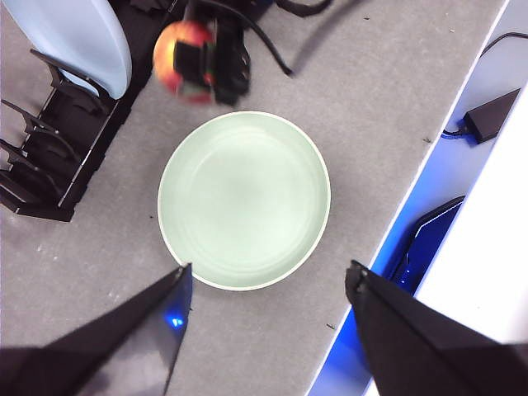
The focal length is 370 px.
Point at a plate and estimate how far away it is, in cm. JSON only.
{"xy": [244, 191], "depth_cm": 43.5}
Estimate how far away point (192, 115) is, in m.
0.47
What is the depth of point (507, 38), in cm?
108.5
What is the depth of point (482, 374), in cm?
6.3
